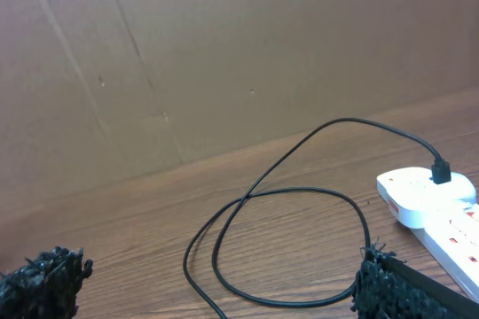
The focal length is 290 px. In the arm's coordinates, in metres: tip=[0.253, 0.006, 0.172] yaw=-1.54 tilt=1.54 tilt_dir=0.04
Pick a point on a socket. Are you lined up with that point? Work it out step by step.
Socket: at (451, 217)
Spot straight below the gripper: below the image
Offset right in the image ≈ 0.177 m
Offset up in the image ≈ 0.149 m
Image right, in the arm's axes = (cos(yaw), sin(yaw)) = (cos(-1.54), sin(-1.54)) = (0.031, -1.000)
Image up, in the arm's axes = (-sin(yaw), cos(yaw)) = (1.000, 0.031)
Move = offset right × image right + offset up × image up = 0.177 × (0.031, -1.000) + 0.149 × (1.000, 0.031) = (0.154, -0.172) m
Target = tip + move = (0.253, 0.006) + (0.154, -0.172) = (0.407, -0.166) m
Length of the move = √(0.154² + (-0.172)²) = 0.231 m
Lined up (within 0.02 m)? 0.231 ≥ 0.02, so no
